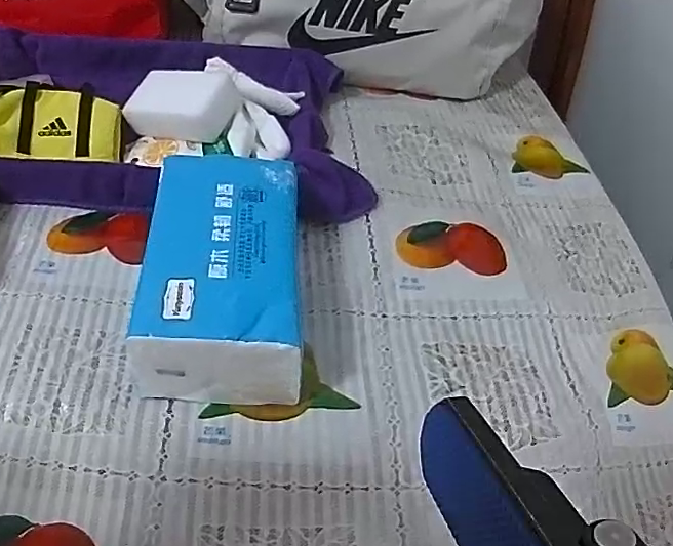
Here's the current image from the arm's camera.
Quick one: depth of pixel (x=183, y=173)?
[a] 62.6 centimeters [b] 14.6 centimeters [c] 38.6 centimeters [d] 23.7 centimeters
Answer: c
distance pixel (x=183, y=173) and pixel (x=112, y=91)
[a] 21.5 centimeters [b] 5.0 centimeters [c] 44.7 centimeters [d] 10.3 centimeters
Answer: a
Which has the larger depth value, pixel (x=259, y=242) or pixel (x=399, y=180)?
[a] pixel (x=259, y=242) [b] pixel (x=399, y=180)
Answer: b
For the log: distance between pixel (x=259, y=242) and pixel (x=225, y=174)?
[a] 6.4 centimeters [b] 4.2 centimeters
Answer: a
Depth of pixel (x=225, y=174) from the viewer?
[a] 38.6 centimeters [b] 21.0 centimeters [c] 71.2 centimeters
Answer: a
camera to pixel (x=112, y=91) distance pls
[a] 114.6 centimeters [b] 53.9 centimeters [c] 11.9 centimeters [d] 25.4 centimeters
Answer: b
